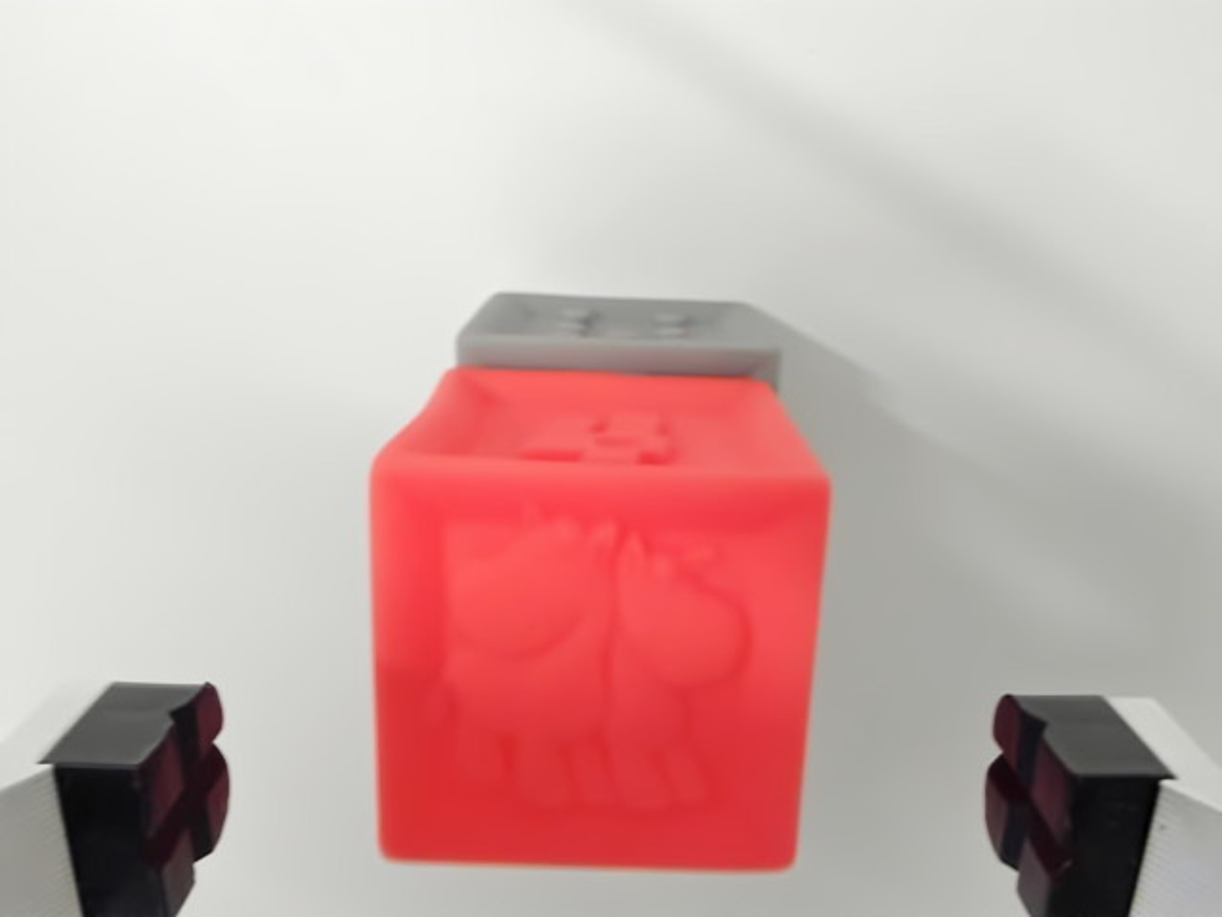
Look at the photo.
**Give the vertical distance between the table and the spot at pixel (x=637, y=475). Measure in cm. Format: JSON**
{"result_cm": 9.9}

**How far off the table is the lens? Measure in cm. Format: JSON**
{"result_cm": 20.5}

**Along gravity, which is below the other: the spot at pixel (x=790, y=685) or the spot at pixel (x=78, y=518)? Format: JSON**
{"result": "spot at pixel (x=78, y=518)"}

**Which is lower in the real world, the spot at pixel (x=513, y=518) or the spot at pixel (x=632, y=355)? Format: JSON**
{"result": "spot at pixel (x=632, y=355)"}

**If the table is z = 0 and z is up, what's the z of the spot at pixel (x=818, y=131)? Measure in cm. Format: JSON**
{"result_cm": 0.0}

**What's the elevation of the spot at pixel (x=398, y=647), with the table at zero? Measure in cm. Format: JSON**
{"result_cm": 10.2}

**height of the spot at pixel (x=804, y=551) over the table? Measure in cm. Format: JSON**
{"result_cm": 10.0}

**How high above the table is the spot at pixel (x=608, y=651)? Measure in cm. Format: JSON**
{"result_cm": 10.0}

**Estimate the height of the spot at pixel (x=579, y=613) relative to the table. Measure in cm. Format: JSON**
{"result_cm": 10.0}

